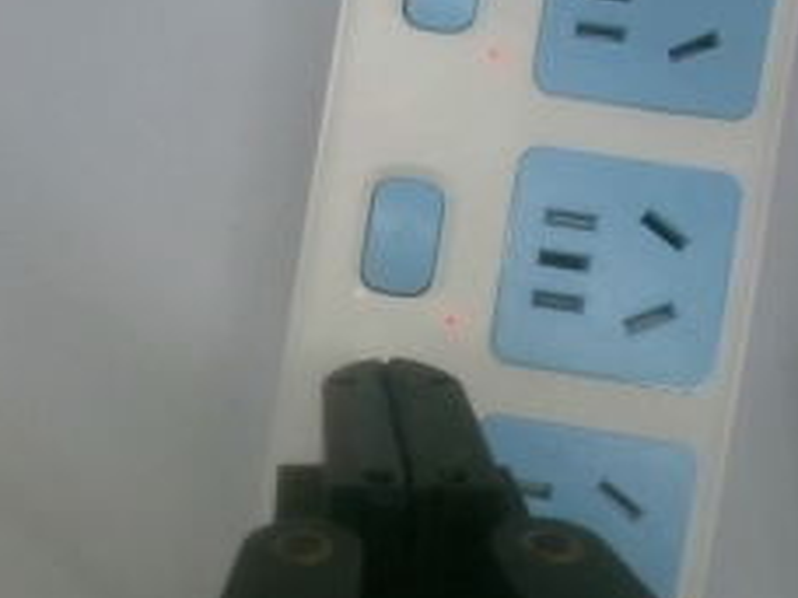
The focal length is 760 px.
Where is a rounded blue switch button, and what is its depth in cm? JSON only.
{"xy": [404, 236], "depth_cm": 12.1}
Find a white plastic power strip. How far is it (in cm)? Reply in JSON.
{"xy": [558, 215], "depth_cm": 11.8}
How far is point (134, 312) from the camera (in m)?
0.152
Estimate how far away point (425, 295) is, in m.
0.120
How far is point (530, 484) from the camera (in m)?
0.119
